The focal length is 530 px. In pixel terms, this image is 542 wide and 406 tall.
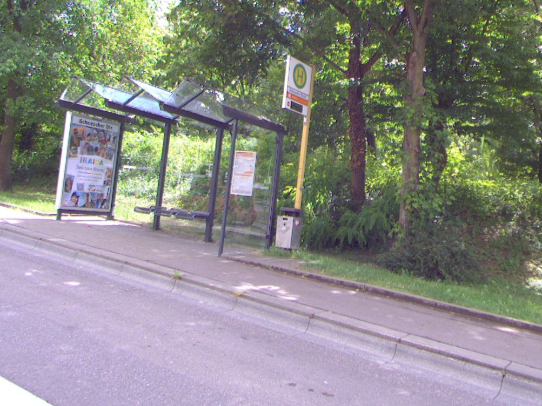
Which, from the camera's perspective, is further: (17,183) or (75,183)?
(17,183)

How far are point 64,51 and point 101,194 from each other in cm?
530

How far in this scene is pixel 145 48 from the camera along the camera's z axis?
883 inches

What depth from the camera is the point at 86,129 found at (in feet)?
39.1

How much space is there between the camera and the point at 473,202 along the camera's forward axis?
1373cm

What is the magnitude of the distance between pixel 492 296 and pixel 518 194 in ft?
21.3

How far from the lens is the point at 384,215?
1144 cm

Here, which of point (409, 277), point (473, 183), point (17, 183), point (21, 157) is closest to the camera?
point (409, 277)

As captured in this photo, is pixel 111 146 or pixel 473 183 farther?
pixel 473 183

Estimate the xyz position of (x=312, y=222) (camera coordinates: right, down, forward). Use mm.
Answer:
(964, 430, 12260)

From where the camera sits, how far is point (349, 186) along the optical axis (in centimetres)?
1615

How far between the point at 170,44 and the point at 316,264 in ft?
89.5

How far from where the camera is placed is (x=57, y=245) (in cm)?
840

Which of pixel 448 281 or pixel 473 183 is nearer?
pixel 448 281

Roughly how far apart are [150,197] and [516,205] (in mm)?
11074

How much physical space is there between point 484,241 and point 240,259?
20.4 feet

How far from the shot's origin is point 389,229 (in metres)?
11.5

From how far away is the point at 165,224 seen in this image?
14366 millimetres

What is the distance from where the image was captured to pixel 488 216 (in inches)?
493

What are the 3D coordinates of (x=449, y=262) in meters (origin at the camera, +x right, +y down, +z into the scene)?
(3.35, 1.07, 9.77)

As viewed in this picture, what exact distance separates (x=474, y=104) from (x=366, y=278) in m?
7.17

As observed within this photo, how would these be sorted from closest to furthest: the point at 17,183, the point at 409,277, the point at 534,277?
the point at 409,277
the point at 534,277
the point at 17,183

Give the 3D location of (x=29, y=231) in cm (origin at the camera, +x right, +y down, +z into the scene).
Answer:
(-397, 45, 930)
